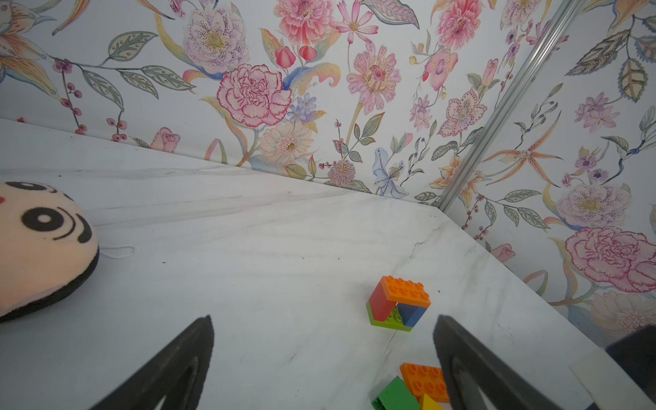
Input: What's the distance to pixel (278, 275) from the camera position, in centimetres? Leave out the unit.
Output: 33.0
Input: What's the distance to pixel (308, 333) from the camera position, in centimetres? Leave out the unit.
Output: 27.7
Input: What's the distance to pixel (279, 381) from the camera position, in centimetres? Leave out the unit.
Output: 22.5
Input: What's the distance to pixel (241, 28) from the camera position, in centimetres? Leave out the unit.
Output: 44.8
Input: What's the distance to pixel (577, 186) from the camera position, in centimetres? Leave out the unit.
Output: 60.8
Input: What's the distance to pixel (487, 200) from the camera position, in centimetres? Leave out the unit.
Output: 79.7
